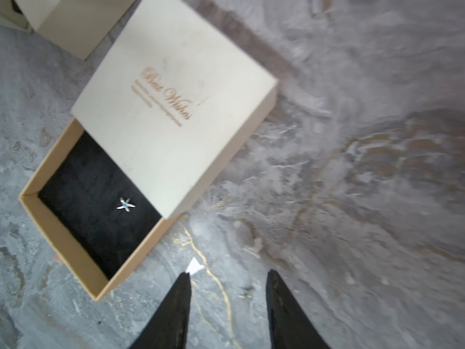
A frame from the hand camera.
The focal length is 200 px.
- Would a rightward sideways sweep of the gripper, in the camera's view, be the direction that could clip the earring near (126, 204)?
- No.
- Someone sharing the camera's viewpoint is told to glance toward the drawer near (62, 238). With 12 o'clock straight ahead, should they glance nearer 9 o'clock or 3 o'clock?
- 9 o'clock.
